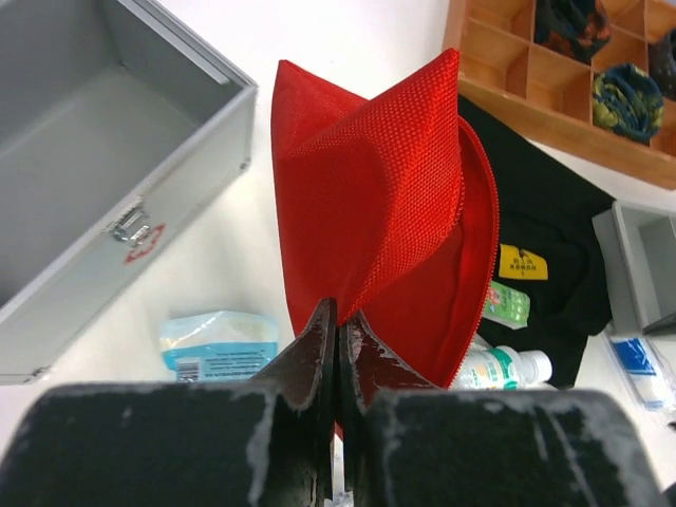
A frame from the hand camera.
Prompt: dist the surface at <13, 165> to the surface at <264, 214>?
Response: About 21.0 centimetres.

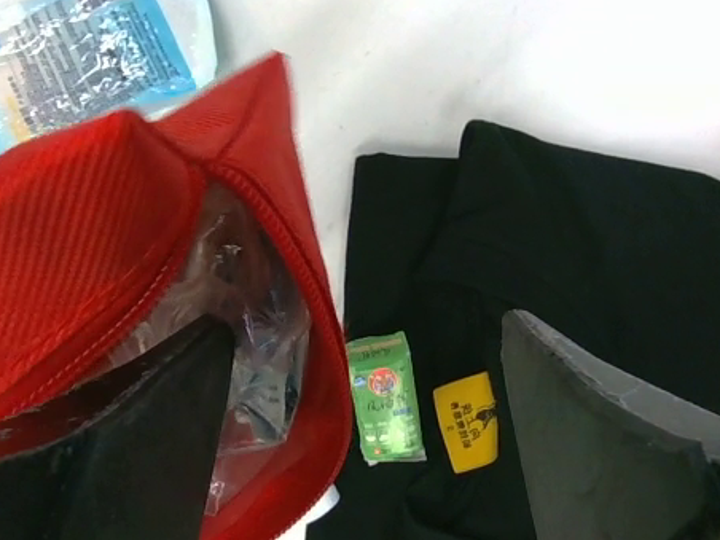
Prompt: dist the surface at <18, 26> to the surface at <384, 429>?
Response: About 31.0 centimetres.

